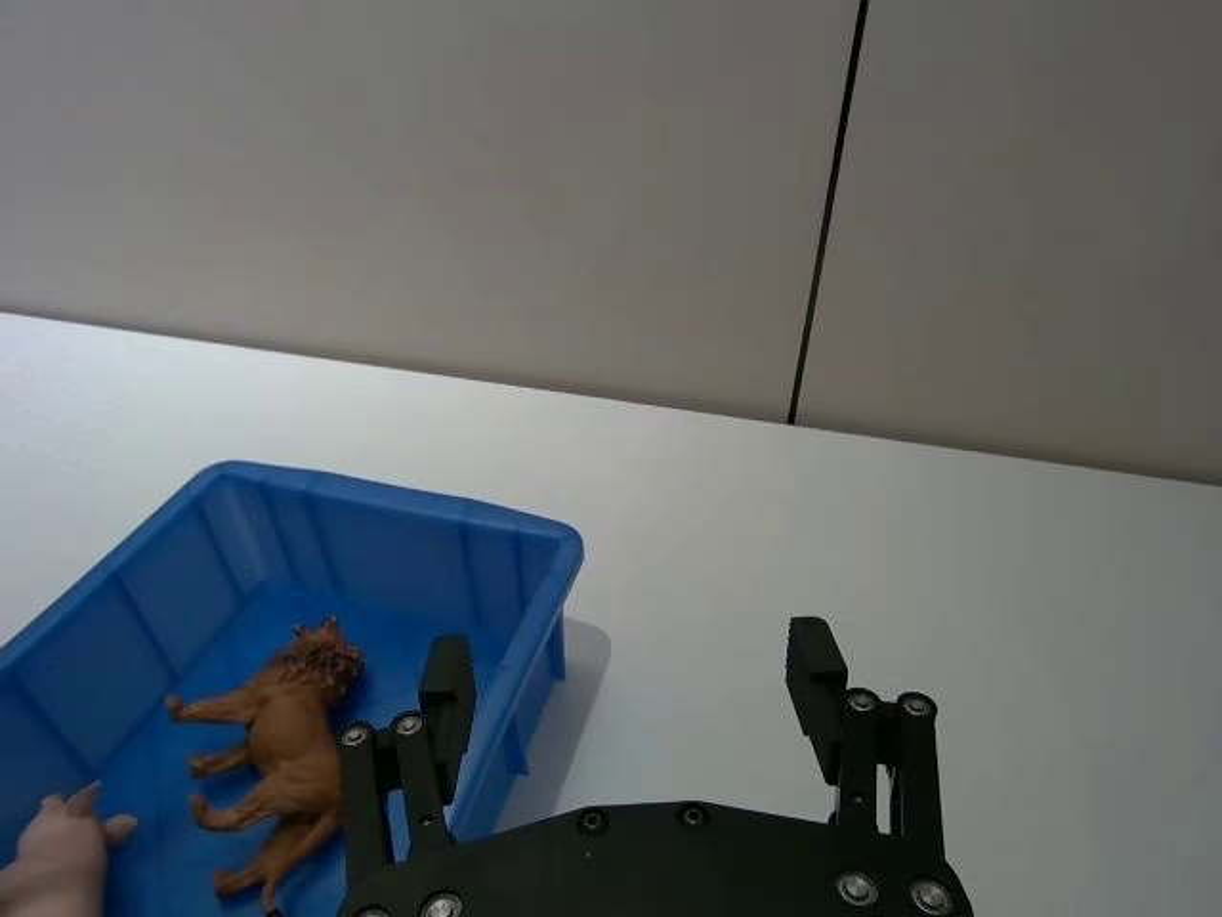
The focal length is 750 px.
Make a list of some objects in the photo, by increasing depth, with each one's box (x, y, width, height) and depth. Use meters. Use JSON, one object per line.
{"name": "pink pig figurine", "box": [0, 783, 136, 134], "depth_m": 0.242}
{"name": "brown lion figurine", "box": [166, 617, 197, 298], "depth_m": 0.285}
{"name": "blue plastic bin", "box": [0, 462, 582, 455], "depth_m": 0.327}

